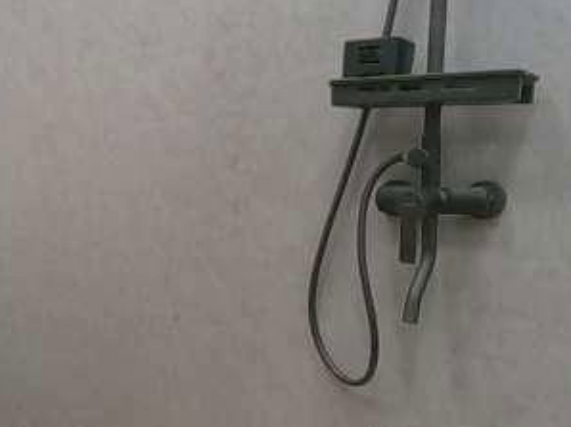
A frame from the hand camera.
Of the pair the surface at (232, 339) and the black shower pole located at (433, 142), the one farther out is the surface at (232, 339).
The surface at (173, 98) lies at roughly 1.48 m from the camera.
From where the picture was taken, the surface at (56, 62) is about 1.63 m away.
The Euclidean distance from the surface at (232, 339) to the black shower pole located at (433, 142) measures 0.55 m.
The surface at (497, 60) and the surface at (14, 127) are 1.07 m apart.
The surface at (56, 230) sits 1.67 m from the camera.
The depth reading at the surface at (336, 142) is 1.34 m.
